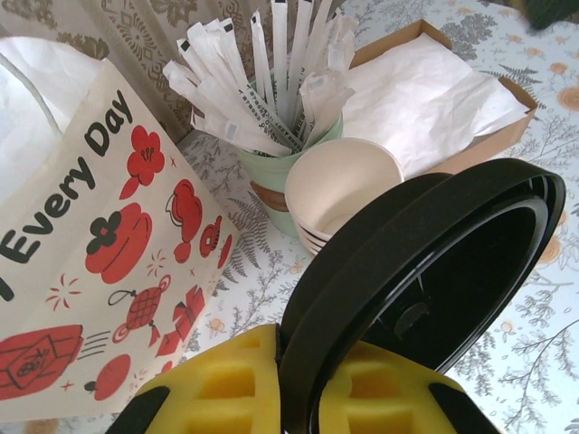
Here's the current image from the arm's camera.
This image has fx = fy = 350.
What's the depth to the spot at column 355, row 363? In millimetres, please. 72 mm
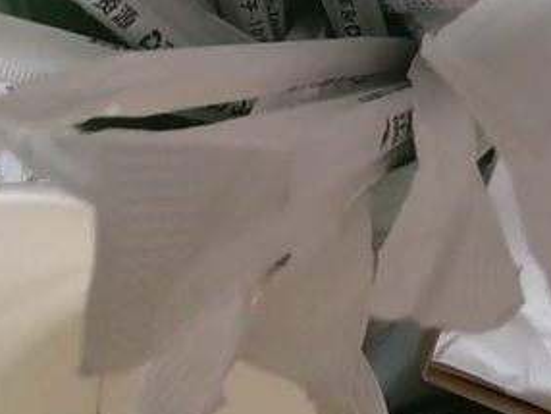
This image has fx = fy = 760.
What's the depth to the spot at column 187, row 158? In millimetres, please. 65 mm
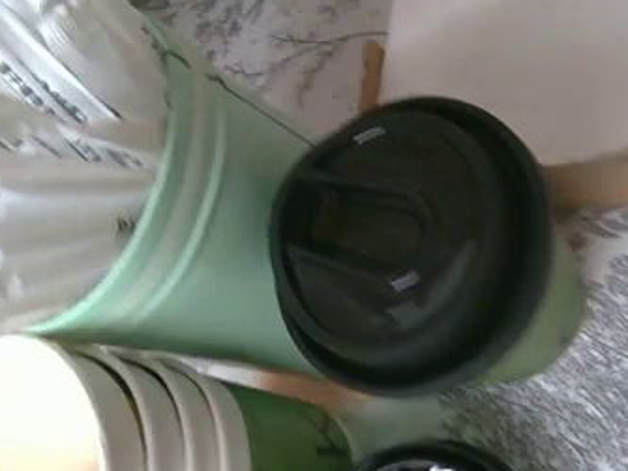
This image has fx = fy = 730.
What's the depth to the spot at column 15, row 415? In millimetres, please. 234 mm
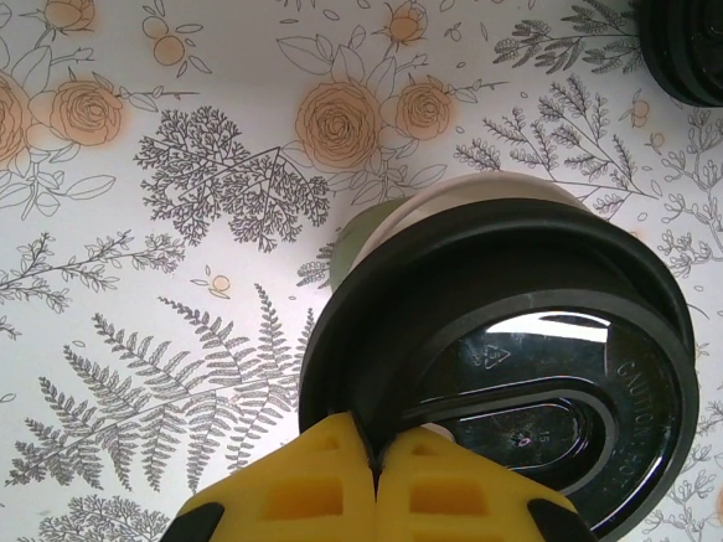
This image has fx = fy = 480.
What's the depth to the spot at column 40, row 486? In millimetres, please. 226 mm
